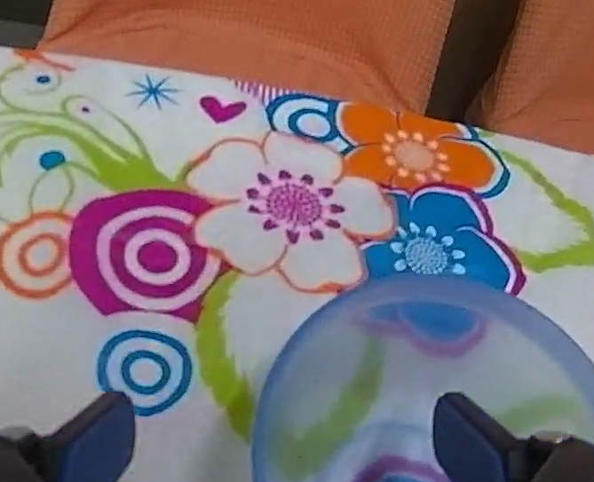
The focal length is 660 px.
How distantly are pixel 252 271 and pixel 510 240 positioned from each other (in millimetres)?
105

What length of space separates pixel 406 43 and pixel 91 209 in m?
0.490

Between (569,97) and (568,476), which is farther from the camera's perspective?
(569,97)

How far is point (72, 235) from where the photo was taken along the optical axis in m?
0.200

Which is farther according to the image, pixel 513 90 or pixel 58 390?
pixel 513 90

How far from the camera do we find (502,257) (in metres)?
0.242

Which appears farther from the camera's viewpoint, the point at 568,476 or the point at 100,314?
the point at 100,314

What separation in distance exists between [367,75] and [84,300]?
516mm

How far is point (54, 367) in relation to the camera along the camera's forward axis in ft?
0.573

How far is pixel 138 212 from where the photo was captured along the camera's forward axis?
212 mm

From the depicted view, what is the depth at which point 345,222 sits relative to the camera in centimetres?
23.1

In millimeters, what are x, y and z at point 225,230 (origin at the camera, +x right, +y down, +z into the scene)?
(-24, -4, 217)

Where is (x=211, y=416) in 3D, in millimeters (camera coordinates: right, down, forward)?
(-24, 49, 179)

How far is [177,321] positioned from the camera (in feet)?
0.634

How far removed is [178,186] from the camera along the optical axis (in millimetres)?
222

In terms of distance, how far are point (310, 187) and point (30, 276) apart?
10.2 centimetres

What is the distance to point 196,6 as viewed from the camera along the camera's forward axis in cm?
64.1

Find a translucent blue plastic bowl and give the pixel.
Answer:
(365, 364)
